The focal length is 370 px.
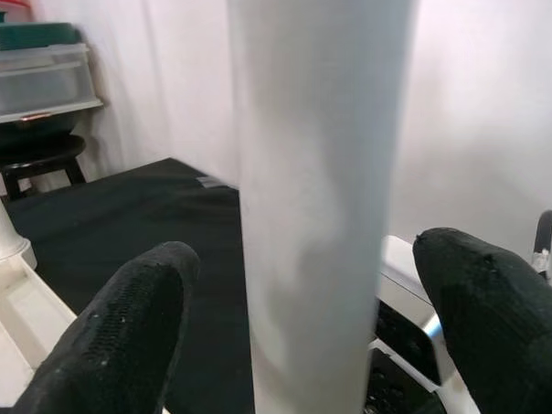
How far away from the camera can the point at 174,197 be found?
83.7 centimetres

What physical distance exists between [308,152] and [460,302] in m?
0.04

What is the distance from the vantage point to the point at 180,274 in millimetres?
85

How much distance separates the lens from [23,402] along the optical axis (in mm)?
54

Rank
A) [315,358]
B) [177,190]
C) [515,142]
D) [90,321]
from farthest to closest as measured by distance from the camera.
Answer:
[177,190] > [515,142] > [315,358] > [90,321]

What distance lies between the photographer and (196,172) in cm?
93.5

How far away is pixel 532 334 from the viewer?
2.37 inches

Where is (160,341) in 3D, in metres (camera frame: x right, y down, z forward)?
(-0.022, 0.026, 0.070)

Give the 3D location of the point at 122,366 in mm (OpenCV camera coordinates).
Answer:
(-26, 27, 61)

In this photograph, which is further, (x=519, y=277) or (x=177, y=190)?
(x=177, y=190)

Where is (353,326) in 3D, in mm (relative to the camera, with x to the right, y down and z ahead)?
(19, 30, 90)

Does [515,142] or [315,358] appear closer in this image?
[315,358]

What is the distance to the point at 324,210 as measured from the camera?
0.07m

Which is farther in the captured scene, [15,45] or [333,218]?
[15,45]

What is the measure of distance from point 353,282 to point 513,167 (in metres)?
0.44

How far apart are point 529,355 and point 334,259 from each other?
38 mm

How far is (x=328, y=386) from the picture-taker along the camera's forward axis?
3.84 inches

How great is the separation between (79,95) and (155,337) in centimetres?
120.3

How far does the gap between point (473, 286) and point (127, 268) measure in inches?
2.84

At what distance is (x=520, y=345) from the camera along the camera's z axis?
6.1 centimetres

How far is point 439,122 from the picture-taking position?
0.48m

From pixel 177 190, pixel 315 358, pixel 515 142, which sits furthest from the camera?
pixel 177 190
